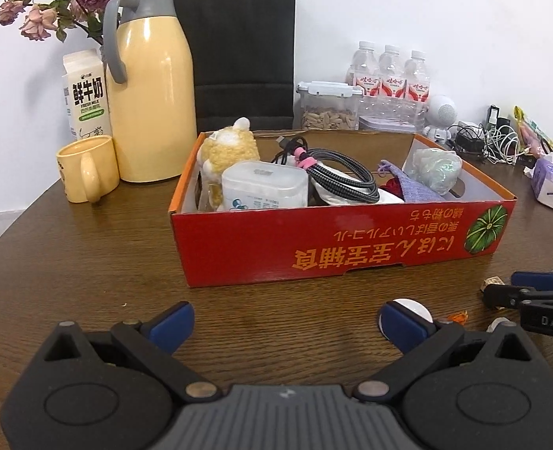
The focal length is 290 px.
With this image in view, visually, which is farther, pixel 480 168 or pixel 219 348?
pixel 480 168

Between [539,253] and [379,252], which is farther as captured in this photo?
[539,253]

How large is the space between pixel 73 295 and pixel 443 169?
41.9 cm

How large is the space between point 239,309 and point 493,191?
294mm

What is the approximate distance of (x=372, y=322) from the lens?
0.202 metres

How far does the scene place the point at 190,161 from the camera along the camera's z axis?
0.927 feet

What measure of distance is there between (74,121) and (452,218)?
58.3 cm

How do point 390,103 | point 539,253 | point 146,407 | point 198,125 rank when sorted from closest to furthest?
point 146,407 → point 539,253 → point 198,125 → point 390,103

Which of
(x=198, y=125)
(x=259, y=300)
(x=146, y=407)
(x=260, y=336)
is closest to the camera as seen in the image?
(x=146, y=407)

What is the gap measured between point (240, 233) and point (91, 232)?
0.221 metres

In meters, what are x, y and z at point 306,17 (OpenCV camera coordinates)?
(0.058, -0.445, 0.514)

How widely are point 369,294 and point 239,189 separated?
133 mm

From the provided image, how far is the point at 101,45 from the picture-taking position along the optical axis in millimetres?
415

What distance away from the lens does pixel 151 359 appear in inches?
2.76

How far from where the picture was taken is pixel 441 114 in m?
0.570

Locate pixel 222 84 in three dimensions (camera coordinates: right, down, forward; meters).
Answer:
(-0.100, -0.255, 0.489)

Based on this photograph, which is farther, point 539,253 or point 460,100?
point 460,100

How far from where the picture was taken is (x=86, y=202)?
14.61 inches

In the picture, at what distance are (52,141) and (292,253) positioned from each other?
76.1 cm

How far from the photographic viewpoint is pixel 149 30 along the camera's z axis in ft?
1.040

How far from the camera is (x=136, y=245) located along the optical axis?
28.3 cm

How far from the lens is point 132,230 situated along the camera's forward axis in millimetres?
309

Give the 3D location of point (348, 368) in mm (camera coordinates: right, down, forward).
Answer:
(46, 92, 170)
